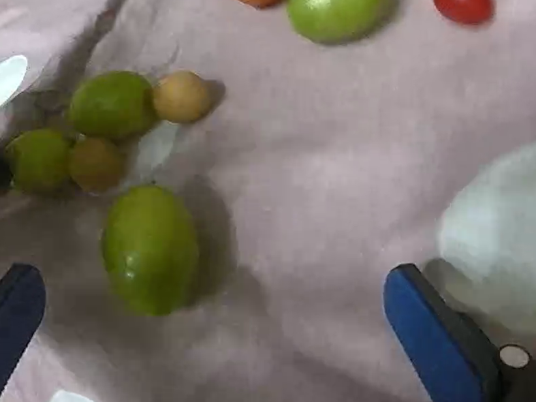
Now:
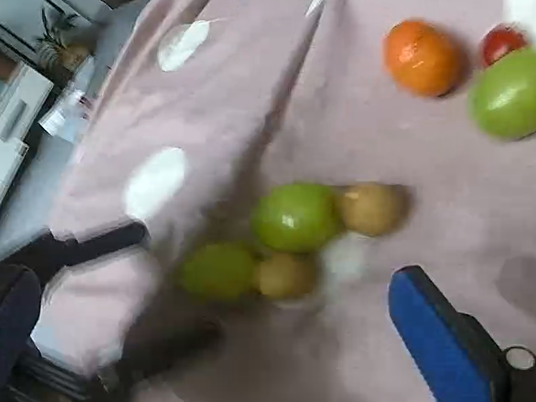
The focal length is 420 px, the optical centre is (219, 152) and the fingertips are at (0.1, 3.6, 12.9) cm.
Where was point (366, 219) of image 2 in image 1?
[172, 105]
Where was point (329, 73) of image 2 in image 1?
out of view
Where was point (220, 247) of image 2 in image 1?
[38, 133]
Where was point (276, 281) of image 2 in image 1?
[85, 163]
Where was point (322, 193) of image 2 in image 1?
[138, 84]
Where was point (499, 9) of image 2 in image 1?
out of view
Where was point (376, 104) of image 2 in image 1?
[205, 11]
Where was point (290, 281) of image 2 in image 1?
[98, 164]
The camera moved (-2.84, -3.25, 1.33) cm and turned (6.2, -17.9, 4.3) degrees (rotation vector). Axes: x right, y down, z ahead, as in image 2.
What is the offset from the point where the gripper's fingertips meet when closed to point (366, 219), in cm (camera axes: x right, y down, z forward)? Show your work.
In image 1: (172, 105)
Lens distortion: small
With the camera's turn undone = (172, 105) rotated by (-6.2, 17.9, -4.3) degrees = (303, 149)
Shift in y = 149 - 219 = -70 px
Pixels from centre = 149 - 152 = -3 px
Depth = (focal length * move down - pixels from centre * move ahead) / shift = (420 * (-3.25) - (-3) * 1.33) / (-70) = (-1365 - (-3.99)) / (-70) = -1361.01 / (-70) = 19.4 cm
Right of the camera ~ 7.2 cm
Down from the camera ~ 3.2 cm
From the fingertips = (right, down, depth) - fingertips = (7.2, 3.2, 19.4) - (0.1, 3.6, 12.9) = (7.1, -0.4, 6.5) cm
Would the fingertips close on that exact spot? no
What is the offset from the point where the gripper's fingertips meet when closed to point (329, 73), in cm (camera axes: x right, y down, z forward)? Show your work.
In image 1: out of view, so can't triangulate
Depth ~ 25.4 cm
Right of the camera ~ 7.0 cm
Down from the camera ~ -5.0 cm
From the fingertips = (right, down, depth) - fingertips = (7.0, -5.0, 25.4) - (0.1, 3.6, 12.9) = (6.9, -8.6, 12.5) cm
Would the fingertips close on that exact spot? no
